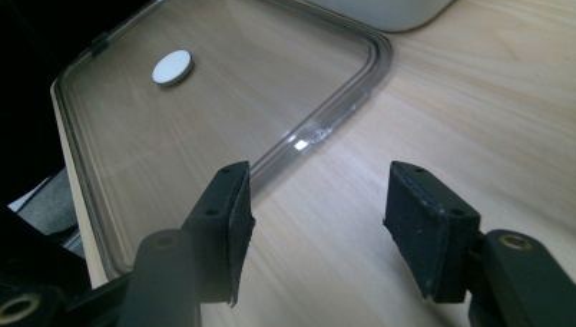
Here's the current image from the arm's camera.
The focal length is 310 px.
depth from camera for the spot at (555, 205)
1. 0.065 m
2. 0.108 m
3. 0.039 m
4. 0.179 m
2. 0.108 m
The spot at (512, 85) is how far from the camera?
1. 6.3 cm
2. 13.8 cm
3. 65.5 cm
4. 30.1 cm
2. 13.8 cm
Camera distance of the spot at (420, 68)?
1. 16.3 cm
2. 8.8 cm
1. 16.3 cm
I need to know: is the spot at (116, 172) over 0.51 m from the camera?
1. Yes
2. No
2. No
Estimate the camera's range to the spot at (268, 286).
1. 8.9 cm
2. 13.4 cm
2. 13.4 cm
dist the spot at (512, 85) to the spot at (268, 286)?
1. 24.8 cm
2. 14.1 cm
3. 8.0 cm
2. 14.1 cm
